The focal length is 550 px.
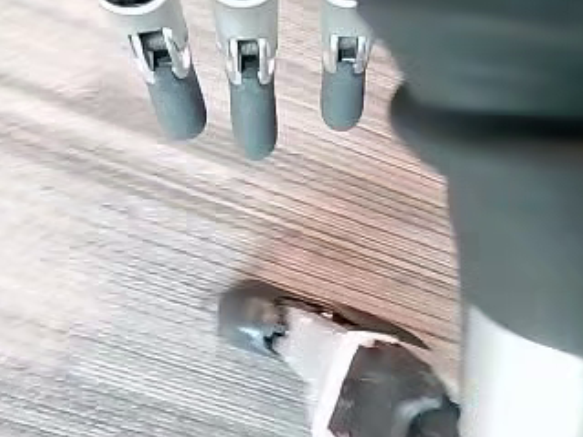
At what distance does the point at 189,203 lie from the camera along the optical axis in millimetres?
507

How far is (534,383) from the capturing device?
68 millimetres

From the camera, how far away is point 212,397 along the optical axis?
489mm

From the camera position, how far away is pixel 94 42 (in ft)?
1.667

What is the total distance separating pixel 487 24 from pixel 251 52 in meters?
0.111

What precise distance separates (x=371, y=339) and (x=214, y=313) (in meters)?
0.183

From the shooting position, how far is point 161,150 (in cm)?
50.9

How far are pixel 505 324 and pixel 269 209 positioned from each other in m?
0.452

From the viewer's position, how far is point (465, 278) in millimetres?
69

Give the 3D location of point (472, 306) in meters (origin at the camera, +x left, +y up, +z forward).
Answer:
(-0.023, -0.011, 0.070)

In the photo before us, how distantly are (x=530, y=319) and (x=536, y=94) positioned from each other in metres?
0.027

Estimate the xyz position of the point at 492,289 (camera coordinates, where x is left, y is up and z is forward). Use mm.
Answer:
(-24, -8, 64)

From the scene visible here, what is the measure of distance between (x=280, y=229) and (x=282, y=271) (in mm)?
40

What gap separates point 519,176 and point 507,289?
1.7 cm

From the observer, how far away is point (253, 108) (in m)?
0.166

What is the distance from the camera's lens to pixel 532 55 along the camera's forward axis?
0.046 m

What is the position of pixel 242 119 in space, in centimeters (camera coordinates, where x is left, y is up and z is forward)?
(1.6, 3.1, 17.2)

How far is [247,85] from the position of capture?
0.160 m
